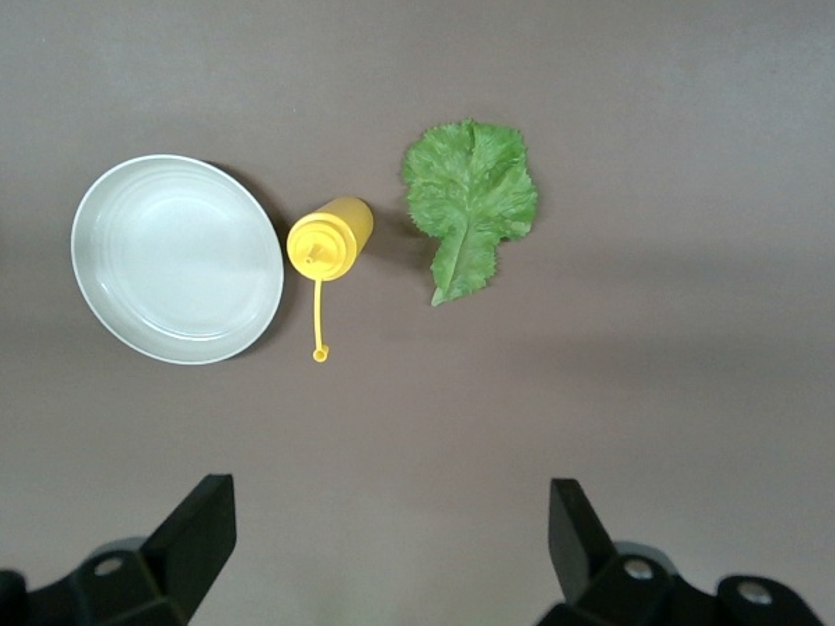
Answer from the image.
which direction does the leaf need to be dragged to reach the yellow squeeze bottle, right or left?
left
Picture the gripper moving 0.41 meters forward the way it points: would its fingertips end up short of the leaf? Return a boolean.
false
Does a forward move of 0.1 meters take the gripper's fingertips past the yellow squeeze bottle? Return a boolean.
false
